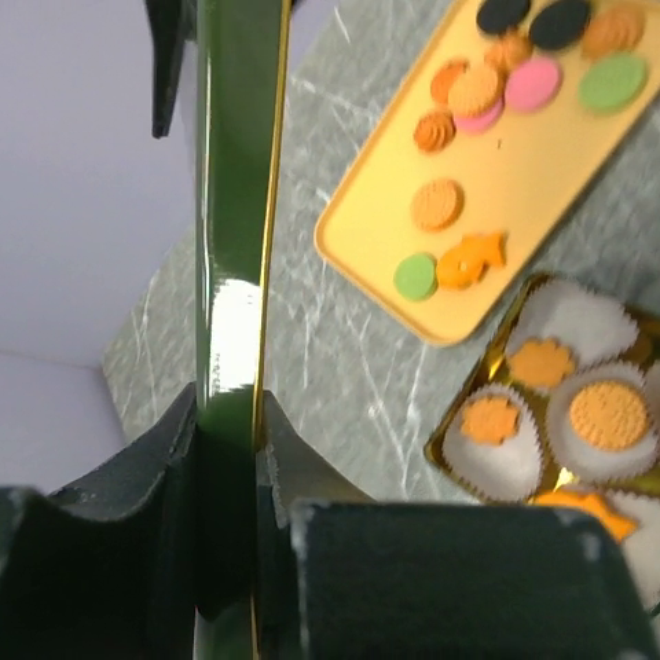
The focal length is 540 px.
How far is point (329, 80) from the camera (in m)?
0.640
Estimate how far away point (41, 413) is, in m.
0.782
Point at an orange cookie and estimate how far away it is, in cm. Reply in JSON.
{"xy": [437, 205], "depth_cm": 49.4}
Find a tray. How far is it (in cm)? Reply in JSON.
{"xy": [523, 171], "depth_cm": 45.5}
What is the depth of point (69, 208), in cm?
70.2
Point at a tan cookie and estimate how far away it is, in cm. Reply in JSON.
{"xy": [608, 411], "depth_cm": 37.0}
